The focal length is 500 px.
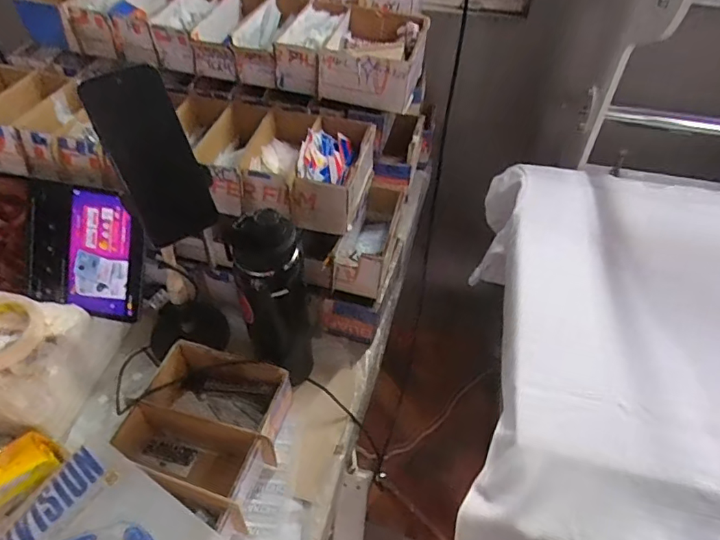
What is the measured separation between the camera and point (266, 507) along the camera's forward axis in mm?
581

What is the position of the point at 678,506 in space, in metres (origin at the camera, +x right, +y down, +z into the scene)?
(0.298, 0.222, 0.471)

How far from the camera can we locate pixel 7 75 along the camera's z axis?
2.632 feet

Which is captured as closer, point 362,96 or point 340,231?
point 340,231

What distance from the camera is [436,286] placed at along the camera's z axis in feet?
4.657

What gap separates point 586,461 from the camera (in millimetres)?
493

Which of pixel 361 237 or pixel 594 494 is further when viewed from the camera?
pixel 361 237

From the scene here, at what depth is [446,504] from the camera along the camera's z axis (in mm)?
1347

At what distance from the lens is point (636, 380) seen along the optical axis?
0.573 meters

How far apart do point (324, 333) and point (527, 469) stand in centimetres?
35.1

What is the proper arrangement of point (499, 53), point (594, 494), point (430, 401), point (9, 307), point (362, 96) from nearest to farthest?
point (594, 494)
point (9, 307)
point (362, 96)
point (499, 53)
point (430, 401)

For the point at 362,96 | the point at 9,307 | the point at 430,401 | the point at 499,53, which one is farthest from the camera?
the point at 430,401

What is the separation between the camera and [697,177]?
1032mm

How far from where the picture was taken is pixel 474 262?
136.8 centimetres

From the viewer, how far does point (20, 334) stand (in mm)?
598

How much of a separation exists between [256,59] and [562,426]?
621 mm

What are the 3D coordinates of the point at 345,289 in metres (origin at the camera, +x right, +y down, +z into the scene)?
(-0.020, 0.027, 0.696)

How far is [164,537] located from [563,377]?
44.3 centimetres

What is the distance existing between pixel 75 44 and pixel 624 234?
35.25 inches

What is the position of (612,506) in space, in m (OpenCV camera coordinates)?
(0.237, 0.222, 0.472)

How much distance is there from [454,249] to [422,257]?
88 mm

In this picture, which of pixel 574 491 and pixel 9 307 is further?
pixel 9 307

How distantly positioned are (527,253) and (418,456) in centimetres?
86.5
